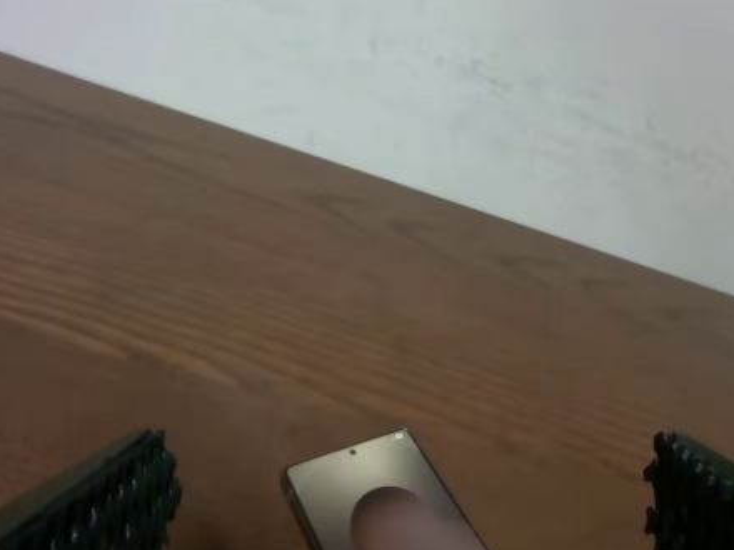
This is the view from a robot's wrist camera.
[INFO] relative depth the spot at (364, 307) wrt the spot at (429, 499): 5 in.
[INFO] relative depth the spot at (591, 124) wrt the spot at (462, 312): 5 in.
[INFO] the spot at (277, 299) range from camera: 15 in.
